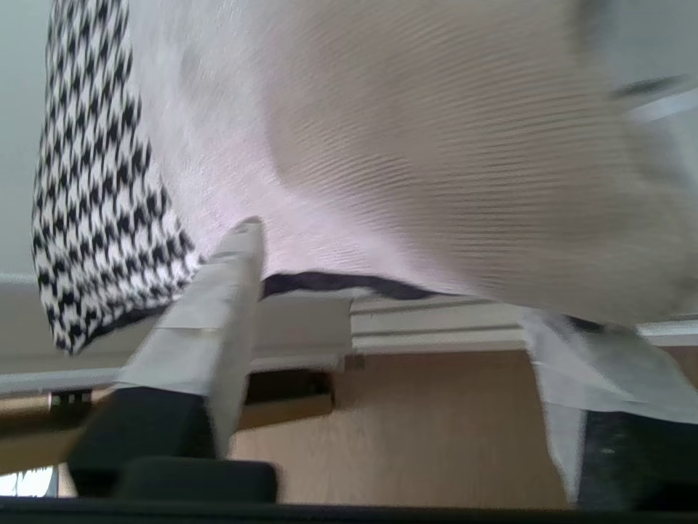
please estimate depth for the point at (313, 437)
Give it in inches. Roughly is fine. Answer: 39
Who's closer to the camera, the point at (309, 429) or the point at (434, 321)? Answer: point at (434, 321)
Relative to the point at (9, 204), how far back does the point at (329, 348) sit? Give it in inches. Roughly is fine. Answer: 14
